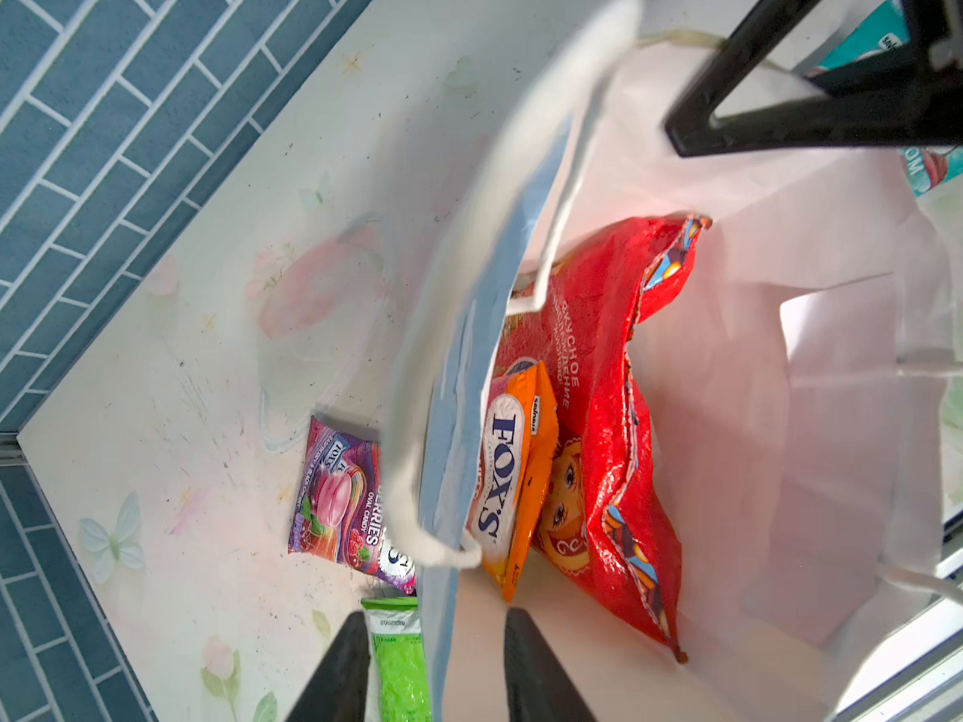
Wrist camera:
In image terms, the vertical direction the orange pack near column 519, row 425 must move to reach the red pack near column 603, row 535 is down.
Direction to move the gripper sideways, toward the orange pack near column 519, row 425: right.
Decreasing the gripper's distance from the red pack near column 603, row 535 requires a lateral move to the right.
